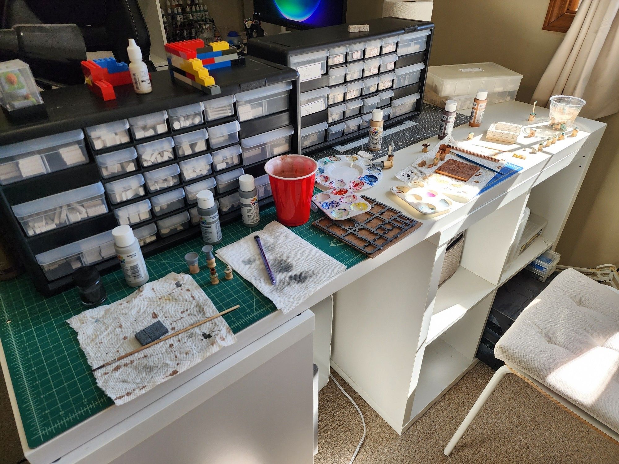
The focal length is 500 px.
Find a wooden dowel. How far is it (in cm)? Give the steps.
Position in the image: (166, 338)
Endpoints: (91, 370), (239, 305)
Size in pixels = sqrt((239 - 91)^2 + (370 - 305)^2) = 162 px
Real size ≈ 24.0 cm
Distance = focal length * real size / size in pixels = 500 * 24.0 / 162 = 74.1 cm
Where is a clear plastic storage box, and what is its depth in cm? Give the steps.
Position in the image: (470, 78)
Endpoints: (426, 80), (521, 77)
Size in pixels = sqrt((521 - 426)^2 + (80 - 77)^2) = 95 px
Real size ≈ 28.6 cm
Distance = focal length * real size / size in pixels = 500 * 28.6 / 95 = 150.5 cm
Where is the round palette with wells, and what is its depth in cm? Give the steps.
Position in the image: (346, 172)
Endpoints: (316, 171), (382, 175)
Size in pixels = sqrt((382 - 316)^2 + (175 - 171)^2) = 66 px
Real size ≈ 15.3 cm
Distance = focal length * real size / size in pixels = 500 * 15.3 / 66 = 115.9 cm
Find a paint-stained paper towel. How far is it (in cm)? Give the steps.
Position in the image: (157, 357)
Endpoints: (88, 360), (225, 308)
Size in pixels = sqrt((225 - 88)^2 + (360 - 308)^2) = 147 px
Real size ≈ 22.8 cm
Distance = focal length * real size / size in pixels = 500 * 22.8 / 147 = 77.6 cm
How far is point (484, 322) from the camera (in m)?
1.479
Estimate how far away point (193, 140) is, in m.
0.902
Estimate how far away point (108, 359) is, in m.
0.731
